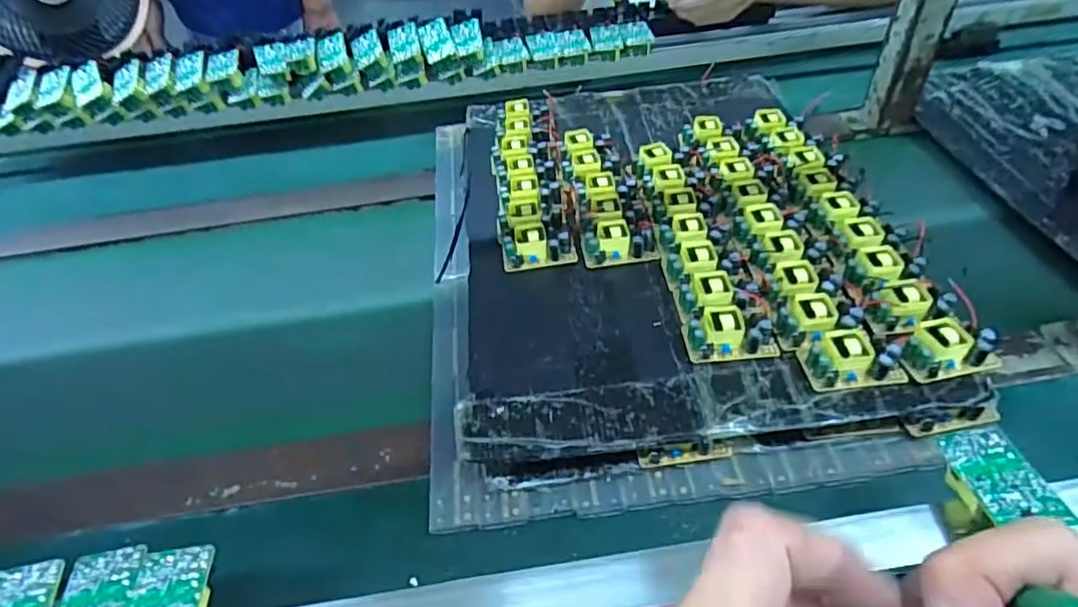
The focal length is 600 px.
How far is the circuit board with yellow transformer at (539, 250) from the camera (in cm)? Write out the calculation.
Opposite edges: (501, 250), (573, 238)
Physical size ≈ 6.4 cm
Apparent size = √((573 - 501)² + (250 - 238)²) = 73 px
Depth = focal length × physical size / apparent size = 600 × 6.4 / 73 = 52.6 cm
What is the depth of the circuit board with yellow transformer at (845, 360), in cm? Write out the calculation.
Opposite edges: (796, 353), (907, 380)
Physical size ≈ 8.0 cm
Apparent size = √((907 - 796)² + (380 - 353)²) = 114 px
Depth = focal length × physical size / apparent size = 600 × 8.0 / 114 = 42.1 cm
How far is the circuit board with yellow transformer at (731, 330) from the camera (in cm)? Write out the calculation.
Opposite edges: (684, 340), (773, 332)
Physical size ≈ 6.5 cm
Apparent size = √((773 - 684)² + (340 - 332)²) = 89 px
Depth = focal length × physical size / apparent size = 600 × 6.5 / 89 = 43.8 cm
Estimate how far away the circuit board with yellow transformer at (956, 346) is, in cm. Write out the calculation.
Opposite edges: (902, 365), (993, 346)
Physical size ≈ 6.4 cm
Apparent size = √((993 - 902)² + (365 - 346)²) = 93 px
Depth = focal length × physical size / apparent size = 600 × 6.4 / 93 = 41.3 cm
